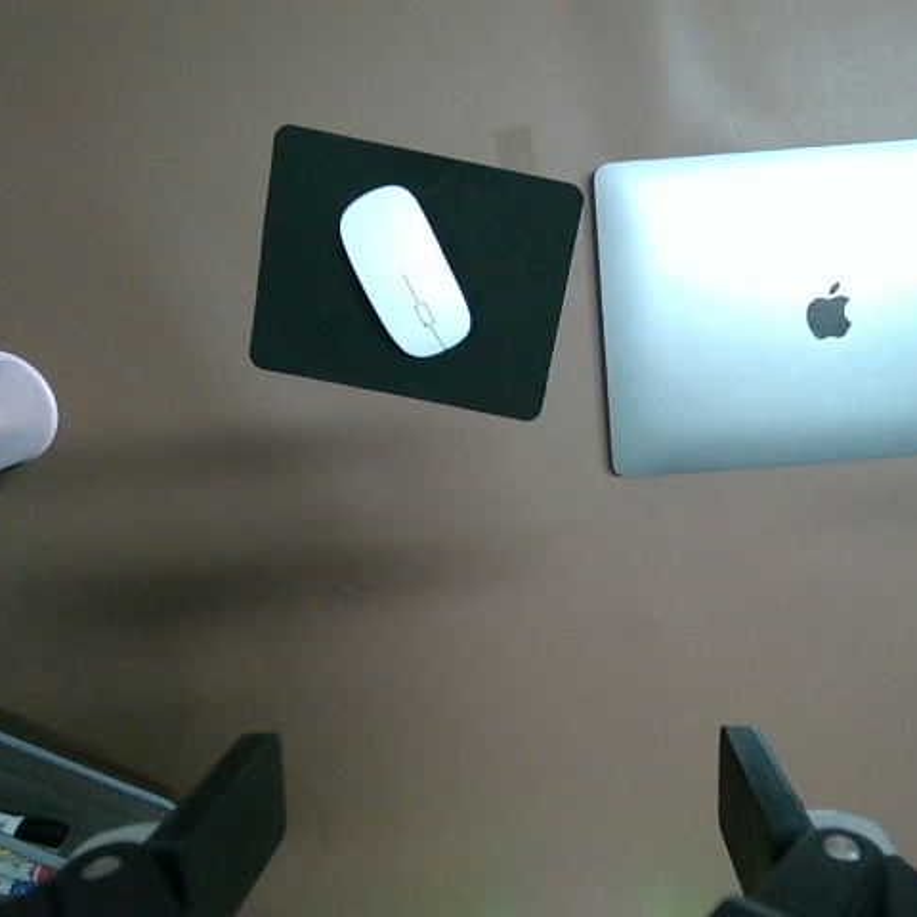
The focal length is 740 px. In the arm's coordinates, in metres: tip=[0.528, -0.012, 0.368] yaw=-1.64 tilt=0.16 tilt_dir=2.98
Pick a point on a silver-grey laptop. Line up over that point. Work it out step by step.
Silver-grey laptop: pixel (828, 304)
Going straight down, the gripper lands at: (544, 425)
Error right in the image: about 0.194 m
Error up in the image: about 0.081 m
Image right, in the arm's axes = (cos(yaw), sin(yaw)) = (cos(-1.64), sin(-1.64)) = (-0.069, -0.998)
Image up, in the arm's axes = (-sin(yaw), cos(yaw)) = (0.998, -0.069)
Move = error right * image right + error up * image up = 0.194 * (-0.069, -0.998) + 0.081 * (0.998, -0.069) = (0.067, -0.199) m
New position = tip + move = (0.528, -0.012) + (0.067, -0.199) = (0.595, -0.211) m
Distance to move = sqrt(0.067^2 + (-0.199)^2) = 0.210 m
Lined up to begin with (within 0.02 m)? 0.210 >= 0.02, so no
